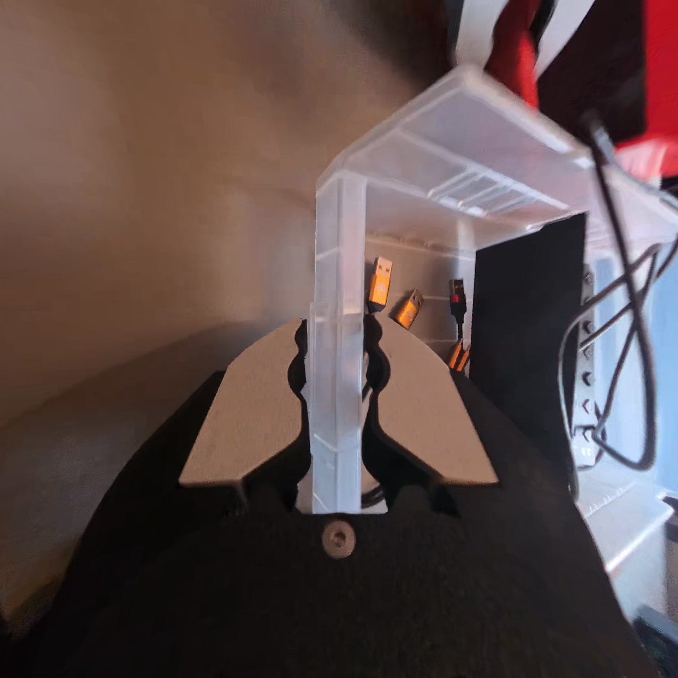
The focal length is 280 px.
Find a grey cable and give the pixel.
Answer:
(636, 307)

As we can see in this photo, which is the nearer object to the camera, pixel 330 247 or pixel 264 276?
pixel 330 247

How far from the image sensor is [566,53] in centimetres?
23.6

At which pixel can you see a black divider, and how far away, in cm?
(524, 348), 19.4 cm

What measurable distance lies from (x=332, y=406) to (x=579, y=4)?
0.875 feet

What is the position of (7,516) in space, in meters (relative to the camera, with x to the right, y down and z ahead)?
(-0.137, 0.073, 0.117)

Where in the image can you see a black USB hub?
(589, 388)

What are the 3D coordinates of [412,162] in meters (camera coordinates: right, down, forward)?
(0.032, -0.077, 0.123)

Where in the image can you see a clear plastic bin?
[455,165]

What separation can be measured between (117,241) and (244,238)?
0.057 metres

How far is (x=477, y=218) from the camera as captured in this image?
0.587 ft

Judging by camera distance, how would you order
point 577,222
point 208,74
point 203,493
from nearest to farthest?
point 203,493
point 208,74
point 577,222

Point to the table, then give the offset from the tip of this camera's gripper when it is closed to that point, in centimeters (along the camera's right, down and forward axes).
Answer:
(147, 183), offset (-9.0, -6.5, -1.0)

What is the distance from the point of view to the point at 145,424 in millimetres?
139

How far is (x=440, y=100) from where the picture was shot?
9.0cm

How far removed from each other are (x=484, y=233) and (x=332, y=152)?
0.118 metres

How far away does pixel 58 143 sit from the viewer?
11.9cm

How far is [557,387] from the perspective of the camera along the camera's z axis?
17.5cm

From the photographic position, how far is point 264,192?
16.1 cm

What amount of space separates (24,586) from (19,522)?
2.8cm

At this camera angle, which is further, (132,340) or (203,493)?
(132,340)

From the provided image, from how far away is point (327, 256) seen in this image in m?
0.135
